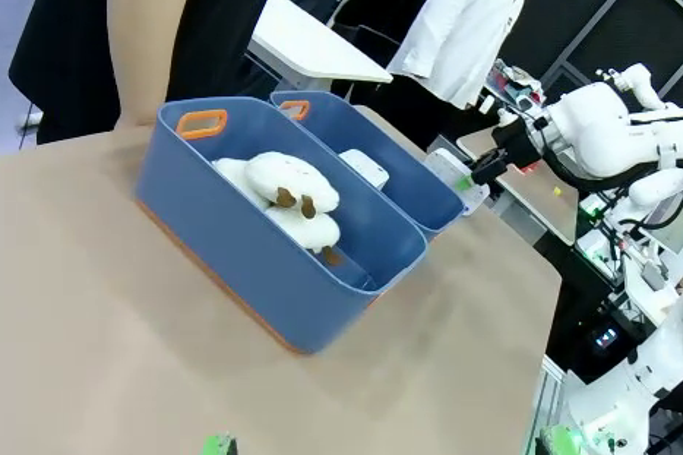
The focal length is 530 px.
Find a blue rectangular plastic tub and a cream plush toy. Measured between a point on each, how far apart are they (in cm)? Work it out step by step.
Blue rectangular plastic tub: pixel (304, 299), depth ≈ 44.0 cm
Cream plush toy: pixel (284, 179), depth ≈ 51.0 cm
Gap in the image plane ≈ 12.4 cm
Depth gap = 51.0 − 44.0 = 7.0 cm
Total distance = √(gap in the image plane² + depth gap²) = √(12.4² + 7.0²) = 14.2 cm
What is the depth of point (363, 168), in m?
0.718
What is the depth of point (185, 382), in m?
0.381
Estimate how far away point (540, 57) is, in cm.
382.7
